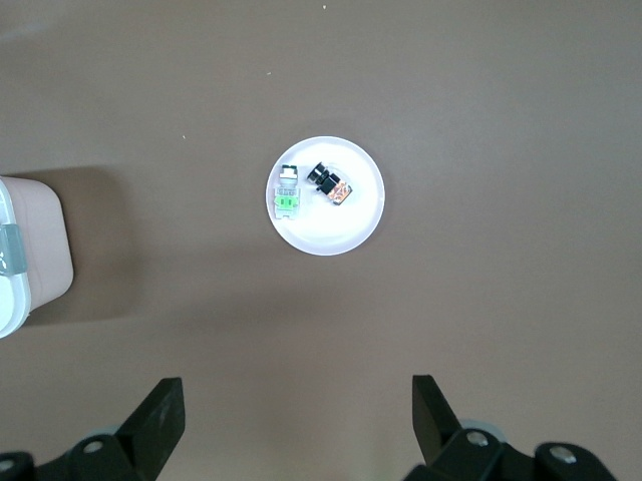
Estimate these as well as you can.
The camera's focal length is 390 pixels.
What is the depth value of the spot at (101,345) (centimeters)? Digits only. 66.7
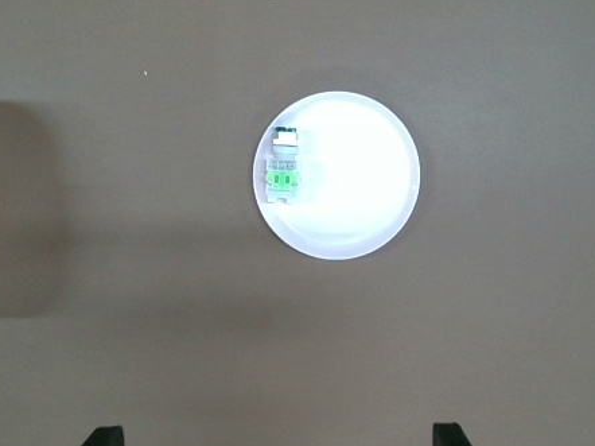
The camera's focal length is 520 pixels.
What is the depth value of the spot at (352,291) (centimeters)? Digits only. 60.8
